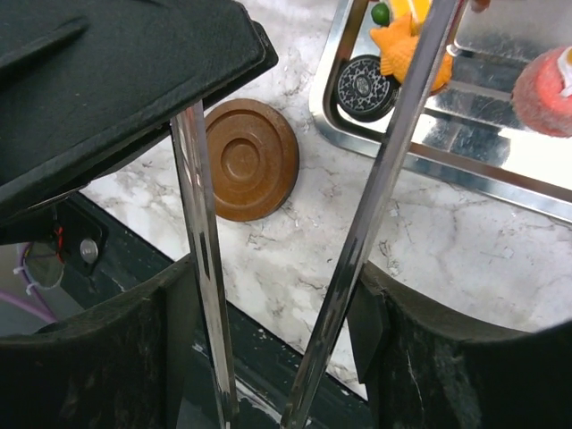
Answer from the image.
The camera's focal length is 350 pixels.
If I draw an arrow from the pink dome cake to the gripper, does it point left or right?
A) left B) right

A)

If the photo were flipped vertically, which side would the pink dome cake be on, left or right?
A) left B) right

B)

